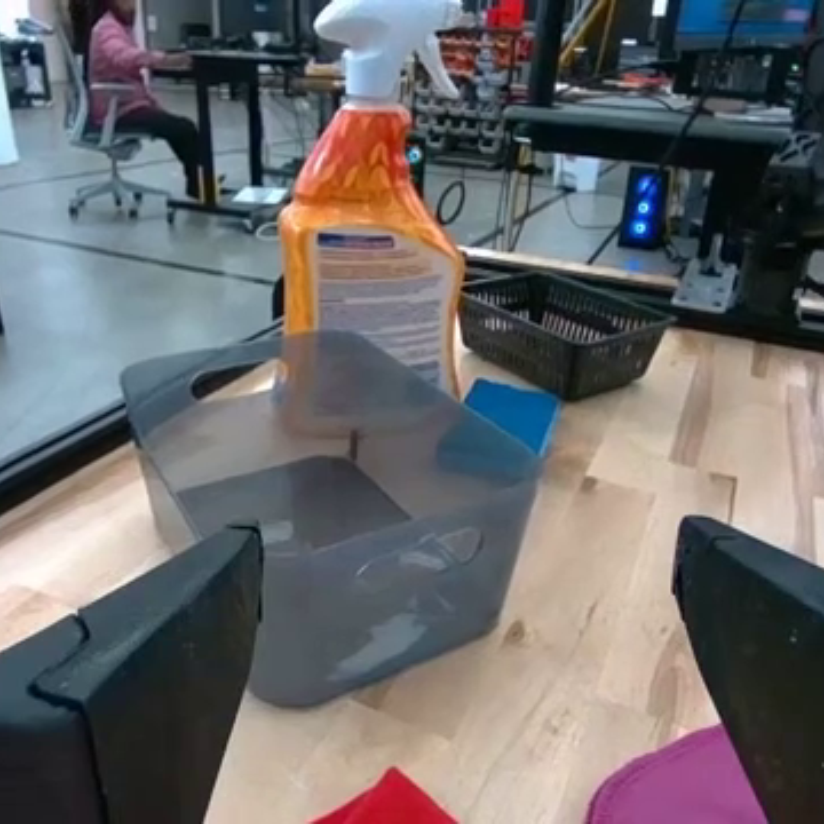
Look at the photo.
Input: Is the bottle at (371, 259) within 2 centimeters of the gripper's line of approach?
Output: No.
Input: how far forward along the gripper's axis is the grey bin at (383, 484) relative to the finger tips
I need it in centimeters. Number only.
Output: 30.1
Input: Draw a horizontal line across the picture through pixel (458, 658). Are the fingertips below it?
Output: No.
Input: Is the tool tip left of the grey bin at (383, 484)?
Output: No.
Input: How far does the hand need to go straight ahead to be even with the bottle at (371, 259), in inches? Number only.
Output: 14.1
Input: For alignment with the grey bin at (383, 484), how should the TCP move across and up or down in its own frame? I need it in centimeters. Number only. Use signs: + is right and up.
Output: (-2.5, -13.0)
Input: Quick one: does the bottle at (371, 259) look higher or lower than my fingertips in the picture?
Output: Higher.
